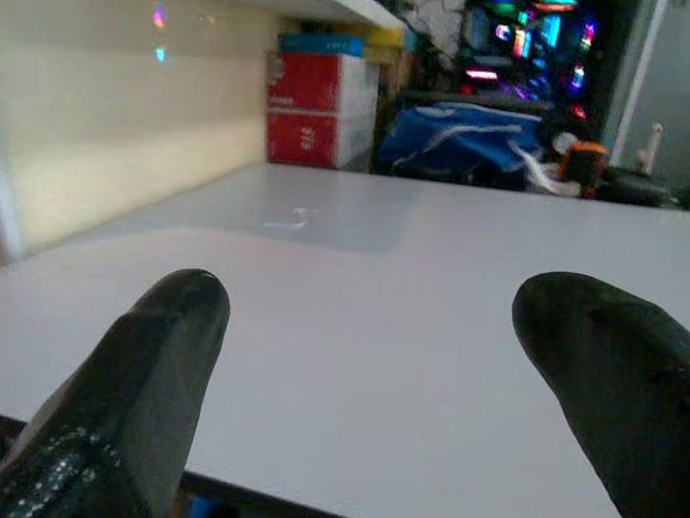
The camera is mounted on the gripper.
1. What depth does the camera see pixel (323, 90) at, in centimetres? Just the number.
87.4
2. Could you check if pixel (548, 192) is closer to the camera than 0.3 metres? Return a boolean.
false
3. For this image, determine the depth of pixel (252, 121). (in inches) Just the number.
33.4
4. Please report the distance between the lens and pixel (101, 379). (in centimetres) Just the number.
6.1
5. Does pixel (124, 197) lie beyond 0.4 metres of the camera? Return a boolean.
true
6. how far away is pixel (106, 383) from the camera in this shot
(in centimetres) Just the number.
6.0
